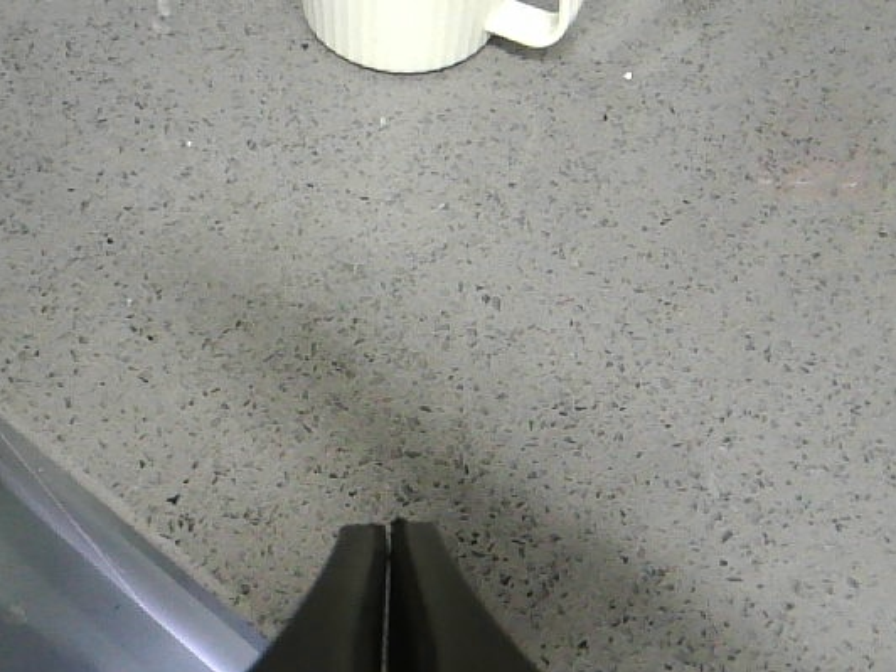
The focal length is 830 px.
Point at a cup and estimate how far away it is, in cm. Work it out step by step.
Pixel: (384, 34)
Endpoints: (317, 36), (561, 36)
Size in the image = 561 - 317 = 244 px
Actual size ≈ 8.8 cm
Depth = focal length × actual size / size in the image = 830 × 8.8 / 244 = 29.9 cm
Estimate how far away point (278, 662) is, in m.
0.078
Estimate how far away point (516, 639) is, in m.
0.212
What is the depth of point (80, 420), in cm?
23.7
